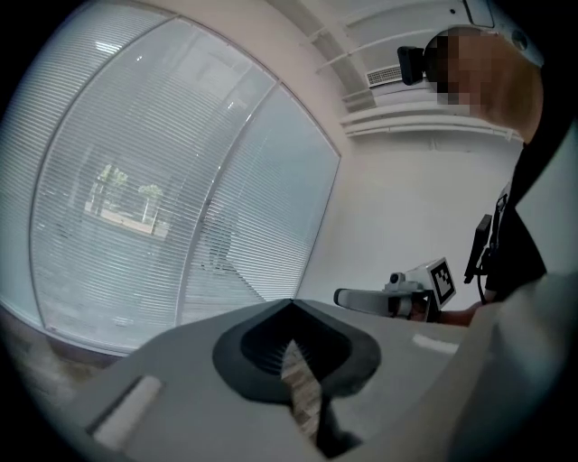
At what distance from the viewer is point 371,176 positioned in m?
1.381

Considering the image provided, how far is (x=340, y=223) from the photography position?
55.45 inches

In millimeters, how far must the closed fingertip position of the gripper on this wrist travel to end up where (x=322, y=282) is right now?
1301

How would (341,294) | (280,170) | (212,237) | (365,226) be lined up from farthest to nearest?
(365,226), (280,170), (212,237), (341,294)

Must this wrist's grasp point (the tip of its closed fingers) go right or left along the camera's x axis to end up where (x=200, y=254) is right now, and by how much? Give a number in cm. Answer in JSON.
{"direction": "left", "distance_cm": 54.4}

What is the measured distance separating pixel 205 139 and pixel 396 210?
163.9 centimetres

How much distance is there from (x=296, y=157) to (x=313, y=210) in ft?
1.800

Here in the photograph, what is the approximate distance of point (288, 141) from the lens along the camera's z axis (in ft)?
3.422

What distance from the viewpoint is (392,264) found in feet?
3.280

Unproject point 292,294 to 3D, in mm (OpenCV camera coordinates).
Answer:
(22, 669, 1343)

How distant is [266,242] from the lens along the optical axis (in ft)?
3.463

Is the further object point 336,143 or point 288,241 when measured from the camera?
point 336,143

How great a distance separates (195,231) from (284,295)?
99.4 cm

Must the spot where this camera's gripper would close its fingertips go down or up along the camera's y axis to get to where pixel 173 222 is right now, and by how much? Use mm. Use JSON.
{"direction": "up", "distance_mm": 98}

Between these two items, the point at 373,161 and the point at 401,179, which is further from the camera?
the point at 373,161

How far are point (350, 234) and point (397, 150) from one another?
125.6 cm

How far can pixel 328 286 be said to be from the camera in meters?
1.241

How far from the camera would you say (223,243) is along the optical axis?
0.823 metres

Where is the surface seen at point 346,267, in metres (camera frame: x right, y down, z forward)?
(0.534, 0.352, 1.218)

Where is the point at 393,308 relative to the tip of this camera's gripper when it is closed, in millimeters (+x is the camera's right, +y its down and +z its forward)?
(109, 35, 11)

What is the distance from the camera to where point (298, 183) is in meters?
1.186

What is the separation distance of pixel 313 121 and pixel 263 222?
46.42 inches

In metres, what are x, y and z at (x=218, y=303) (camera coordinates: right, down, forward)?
(-0.503, 0.512, 0.822)

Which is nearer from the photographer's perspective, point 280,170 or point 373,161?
point 280,170

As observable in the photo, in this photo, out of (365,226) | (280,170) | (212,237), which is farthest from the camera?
(365,226)

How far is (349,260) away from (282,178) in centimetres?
96.7

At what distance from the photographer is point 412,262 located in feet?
2.980
